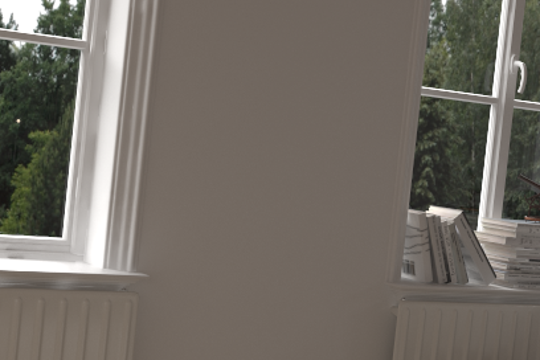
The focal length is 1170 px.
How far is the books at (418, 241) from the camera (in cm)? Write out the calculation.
Opposite edges: (418, 210), (417, 282)
Real size ≈ 24.6 cm
Size in pixels = √((418 − 417)² + (282 − 210)²) = 72 px
Depth = focal length × real size / size in pixels = 1170 × 24.6 / 72 = 399.8 cm
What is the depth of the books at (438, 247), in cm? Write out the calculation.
Opposite edges: (432, 213), (442, 284)
Real size ≈ 24.3 cm
Size in pixels = √((442 − 432)² + (284 − 213)²) = 72 px
Depth = focal length × real size / size in pixels = 1170 × 24.3 / 72 = 394.9 cm
